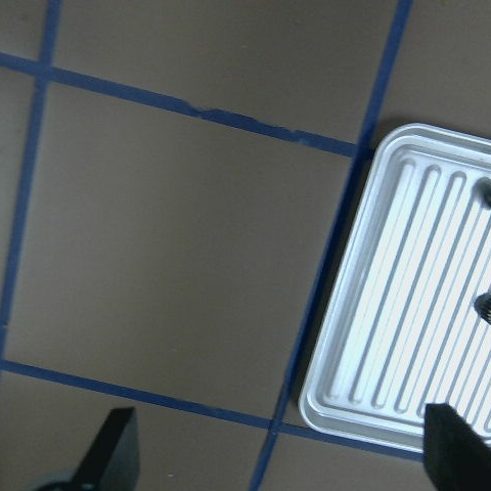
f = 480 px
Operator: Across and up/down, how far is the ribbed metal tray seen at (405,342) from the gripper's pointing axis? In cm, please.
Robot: 12.0 centimetres to the right, then 4.6 centimetres down
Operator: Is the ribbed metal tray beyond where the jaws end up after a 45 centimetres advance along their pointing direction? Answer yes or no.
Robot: No
